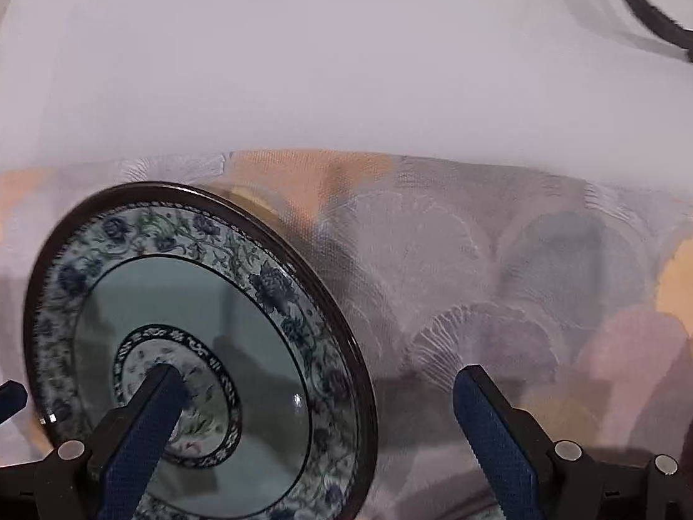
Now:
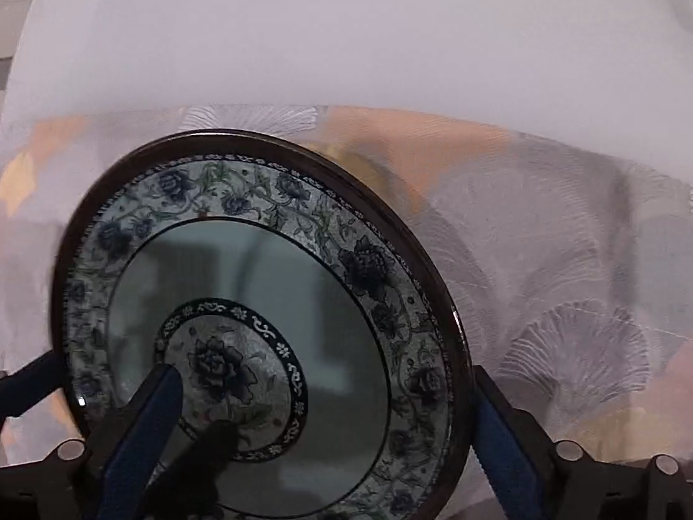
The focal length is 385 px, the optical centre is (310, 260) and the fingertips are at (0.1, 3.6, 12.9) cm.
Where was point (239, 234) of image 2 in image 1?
[171, 268]
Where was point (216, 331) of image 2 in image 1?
[160, 353]
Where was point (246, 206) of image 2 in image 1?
[173, 243]
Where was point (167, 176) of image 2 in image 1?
[109, 223]
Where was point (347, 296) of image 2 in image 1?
[260, 314]
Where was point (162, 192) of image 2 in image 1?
[106, 236]
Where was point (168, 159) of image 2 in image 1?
[108, 208]
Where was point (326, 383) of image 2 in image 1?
[253, 390]
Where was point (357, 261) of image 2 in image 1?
[264, 283]
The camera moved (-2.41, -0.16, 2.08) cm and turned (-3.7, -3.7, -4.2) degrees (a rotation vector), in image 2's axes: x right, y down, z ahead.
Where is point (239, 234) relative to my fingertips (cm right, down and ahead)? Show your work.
Match in image 1: (171, 268)
Lens distortion: too large to triangulate
Depth by eye ≈ 12.3 cm
Right of the camera = (x - centre x) * depth / focal length = (239 - 310) * 12.3 / 385 = -2.3 cm
Down from the camera = (y - centre y) * depth / focal length = (234 - 260) * 12.3 / 385 = -0.8 cm
Offset = (right, down, depth) - fingertips = (-2.3, -0.8, 12.3) - (0.1, 3.6, 12.9) = (-2.4, -4.4, -0.6) cm
Between the fingers? no
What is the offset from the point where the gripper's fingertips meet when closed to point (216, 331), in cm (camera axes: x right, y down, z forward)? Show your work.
Match in image 1: (160, 353)
Lens distortion: too large to triangulate
Depth by eye ≈ 13.3 cm
Right of the camera ≈ -3.3 cm
Down from the camera ≈ 2.6 cm
Offset = (right, down, depth) - fingertips = (-3.3, 2.6, 13.3) - (0.1, 3.6, 12.9) = (-3.4, -1.0, 0.4) cm
Between the fingers? maybe
